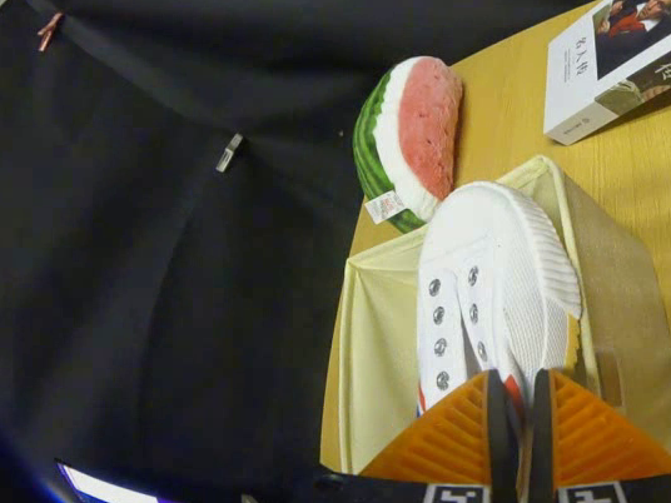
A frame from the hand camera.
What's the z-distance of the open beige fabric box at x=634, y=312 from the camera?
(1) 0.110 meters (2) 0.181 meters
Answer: (2)
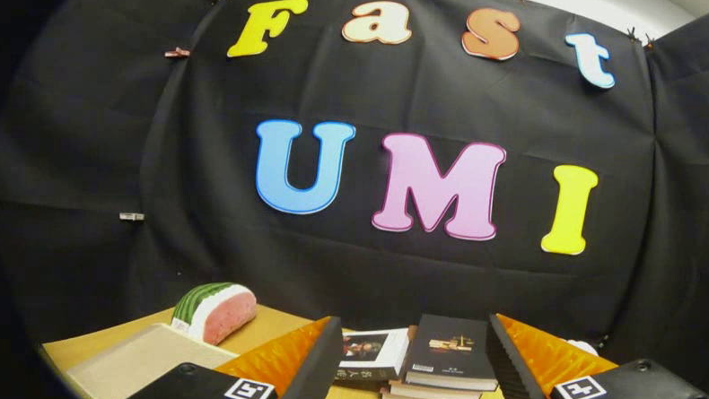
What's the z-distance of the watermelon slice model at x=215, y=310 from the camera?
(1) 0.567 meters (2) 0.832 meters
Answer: (1)
